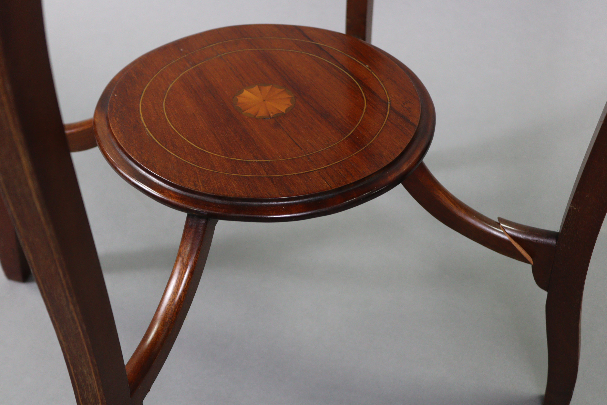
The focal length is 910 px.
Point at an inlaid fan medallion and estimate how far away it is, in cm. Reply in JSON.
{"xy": [264, 101], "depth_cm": 83.1}
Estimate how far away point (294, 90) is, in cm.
84.6
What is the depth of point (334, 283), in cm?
103.3
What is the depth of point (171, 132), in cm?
78.6
